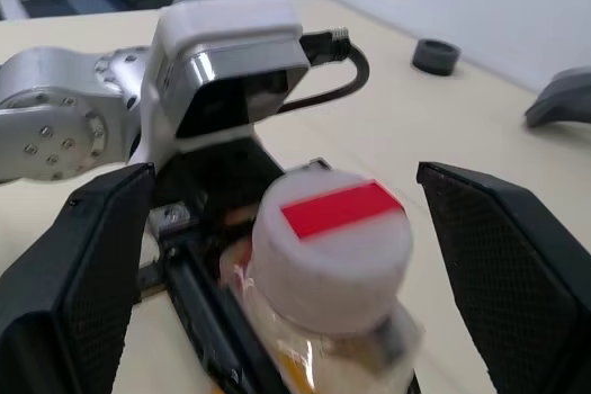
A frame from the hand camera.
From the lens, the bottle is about 4 inches away.
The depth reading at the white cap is 4 inches.
